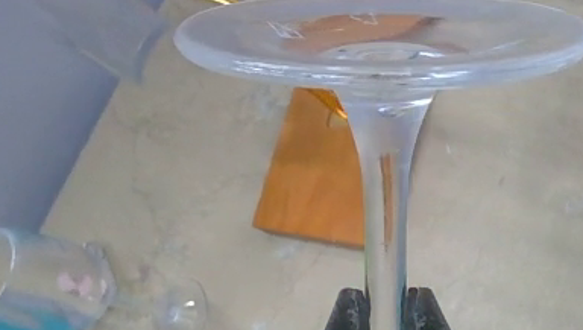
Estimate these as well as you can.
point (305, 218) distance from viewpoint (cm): 53.3
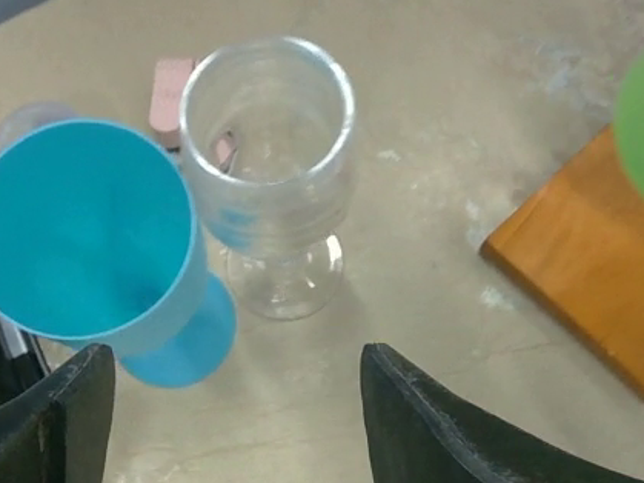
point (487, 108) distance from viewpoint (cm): 42.9
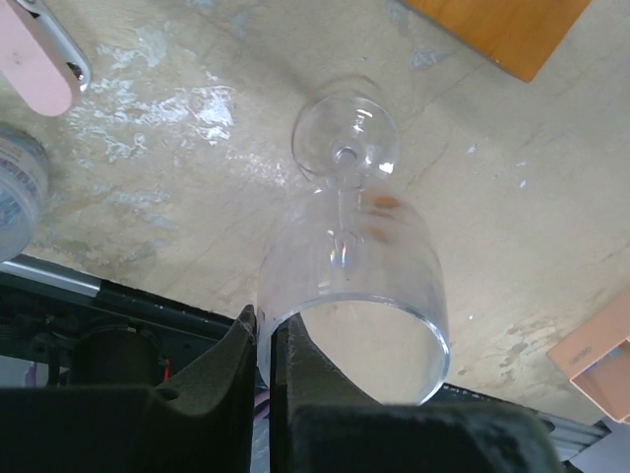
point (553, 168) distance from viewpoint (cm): 36.3
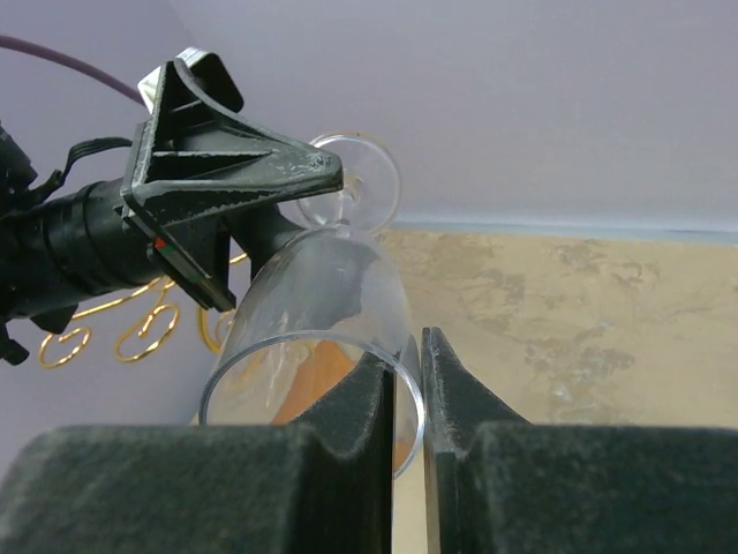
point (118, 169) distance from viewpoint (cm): 73.1
